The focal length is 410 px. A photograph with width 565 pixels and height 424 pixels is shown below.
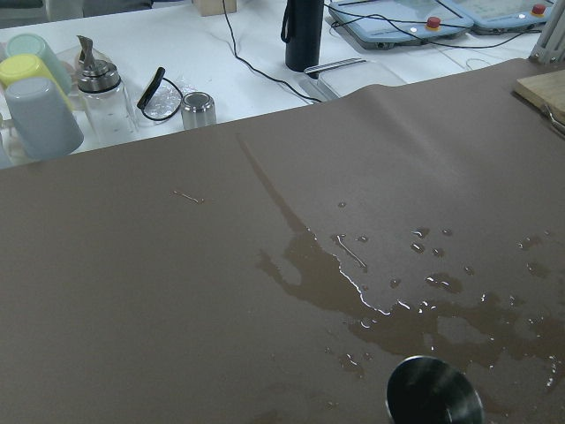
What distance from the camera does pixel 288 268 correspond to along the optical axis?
1.282 ft

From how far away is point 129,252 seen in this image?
39.9 centimetres

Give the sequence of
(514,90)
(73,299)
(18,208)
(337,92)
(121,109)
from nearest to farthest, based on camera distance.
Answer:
1. (73,299)
2. (18,208)
3. (121,109)
4. (514,90)
5. (337,92)

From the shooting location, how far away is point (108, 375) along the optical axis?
1.043 feet

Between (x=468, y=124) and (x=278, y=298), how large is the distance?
0.38 m

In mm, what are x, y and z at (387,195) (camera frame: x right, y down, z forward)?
(118, -21, 462)

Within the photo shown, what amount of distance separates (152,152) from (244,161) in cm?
11.4

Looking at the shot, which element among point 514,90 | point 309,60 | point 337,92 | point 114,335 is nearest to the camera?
point 114,335

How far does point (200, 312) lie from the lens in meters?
0.36

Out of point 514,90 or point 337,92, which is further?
point 337,92

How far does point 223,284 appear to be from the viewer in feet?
1.24

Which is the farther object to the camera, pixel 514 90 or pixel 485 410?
pixel 514 90

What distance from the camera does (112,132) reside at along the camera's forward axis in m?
0.54

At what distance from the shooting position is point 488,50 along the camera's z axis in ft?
3.09

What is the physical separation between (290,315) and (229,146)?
0.25 m

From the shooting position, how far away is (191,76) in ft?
2.72

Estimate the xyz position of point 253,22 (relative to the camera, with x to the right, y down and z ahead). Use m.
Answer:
(-0.072, -0.473, 1.012)

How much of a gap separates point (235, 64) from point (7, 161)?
1.641ft

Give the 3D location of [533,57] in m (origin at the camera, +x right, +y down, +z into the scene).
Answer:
(0.420, -0.263, 0.685)

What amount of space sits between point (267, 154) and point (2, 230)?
295mm

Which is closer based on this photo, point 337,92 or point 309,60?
point 337,92

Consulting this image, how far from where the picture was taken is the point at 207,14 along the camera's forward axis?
40.37 inches

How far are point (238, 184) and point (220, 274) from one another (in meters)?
0.12
